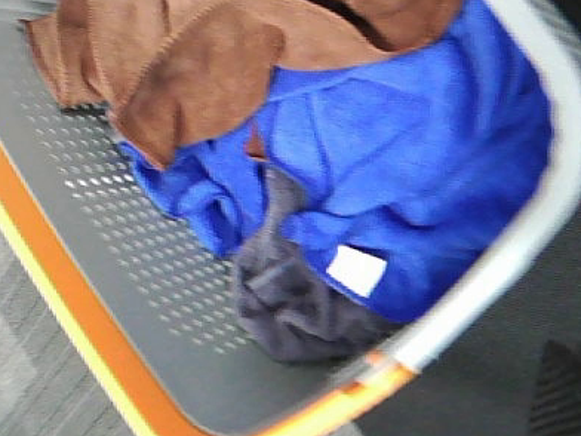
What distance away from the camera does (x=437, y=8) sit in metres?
0.38

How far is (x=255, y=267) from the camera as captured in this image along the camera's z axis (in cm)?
46.5

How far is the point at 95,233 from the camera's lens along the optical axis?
0.42m

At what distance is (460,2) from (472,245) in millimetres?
126

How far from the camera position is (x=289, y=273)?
0.45 meters

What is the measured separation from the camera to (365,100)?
0.41 m

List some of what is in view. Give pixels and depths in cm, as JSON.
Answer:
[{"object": "towel", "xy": [218, 0], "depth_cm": 38.7}, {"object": "white tag", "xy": [357, 269], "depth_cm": 41.0}, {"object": "blue cloth", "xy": [424, 163], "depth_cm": 38.0}, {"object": "grey cloth", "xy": [291, 303], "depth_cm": 43.8}, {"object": "basket", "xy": [129, 310], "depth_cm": 39.2}]

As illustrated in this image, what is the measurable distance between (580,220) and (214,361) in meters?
0.22

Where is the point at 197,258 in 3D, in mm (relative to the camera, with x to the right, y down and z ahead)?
(-59, 26, 466)

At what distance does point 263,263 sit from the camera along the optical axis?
1.521ft

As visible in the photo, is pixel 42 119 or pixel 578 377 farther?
pixel 42 119

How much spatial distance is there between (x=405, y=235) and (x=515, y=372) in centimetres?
12.4

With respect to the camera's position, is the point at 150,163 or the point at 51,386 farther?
the point at 51,386

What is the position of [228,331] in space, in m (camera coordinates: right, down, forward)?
(-0.036, 0.067, 0.431)

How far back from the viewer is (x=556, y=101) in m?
0.24

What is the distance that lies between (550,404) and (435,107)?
0.28 meters

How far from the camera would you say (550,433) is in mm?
120
